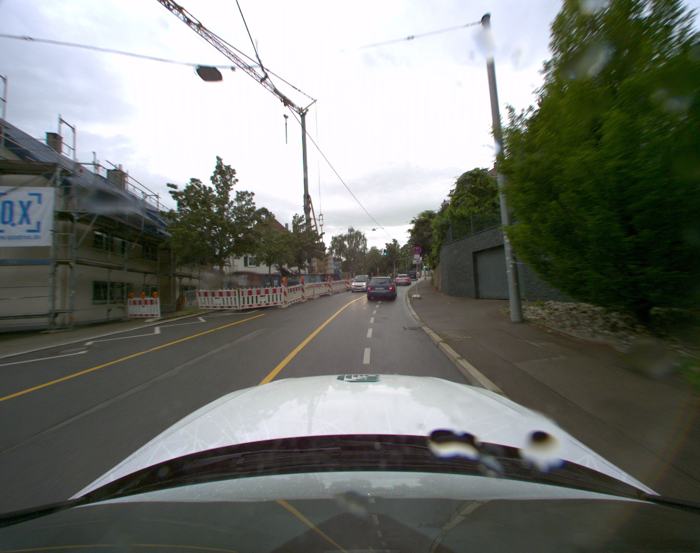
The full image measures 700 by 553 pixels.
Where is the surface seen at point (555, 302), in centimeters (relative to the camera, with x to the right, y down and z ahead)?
(638, 86, 831)

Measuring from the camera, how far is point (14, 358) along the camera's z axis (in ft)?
18.3

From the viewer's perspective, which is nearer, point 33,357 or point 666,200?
point 666,200

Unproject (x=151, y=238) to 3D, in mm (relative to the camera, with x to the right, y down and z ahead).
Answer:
(-12191, -2170, 15719)

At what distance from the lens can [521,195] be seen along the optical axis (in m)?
4.99

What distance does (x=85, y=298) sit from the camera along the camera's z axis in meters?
13.1

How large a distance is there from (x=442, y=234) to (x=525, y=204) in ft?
43.1

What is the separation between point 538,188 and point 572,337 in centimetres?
292

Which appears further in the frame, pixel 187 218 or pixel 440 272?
pixel 440 272

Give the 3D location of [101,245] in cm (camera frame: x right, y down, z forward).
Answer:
(-1373, -160, 1418)

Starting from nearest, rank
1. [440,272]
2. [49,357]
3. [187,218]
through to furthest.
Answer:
[49,357] → [187,218] → [440,272]

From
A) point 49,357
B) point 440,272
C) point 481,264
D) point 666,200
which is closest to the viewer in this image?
point 666,200

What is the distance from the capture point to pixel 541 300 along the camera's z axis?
932cm

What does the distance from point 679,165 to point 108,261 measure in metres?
21.5

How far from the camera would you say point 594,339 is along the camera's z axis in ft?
15.6

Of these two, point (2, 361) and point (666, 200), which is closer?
point (666, 200)

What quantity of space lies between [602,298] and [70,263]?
17.0 meters

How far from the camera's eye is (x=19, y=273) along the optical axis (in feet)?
37.9

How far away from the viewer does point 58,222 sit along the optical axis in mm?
10779

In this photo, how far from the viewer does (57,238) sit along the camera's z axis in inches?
417

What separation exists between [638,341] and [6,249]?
21.3 meters

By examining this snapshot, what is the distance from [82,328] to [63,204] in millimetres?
5819

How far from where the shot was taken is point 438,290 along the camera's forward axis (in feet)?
61.4
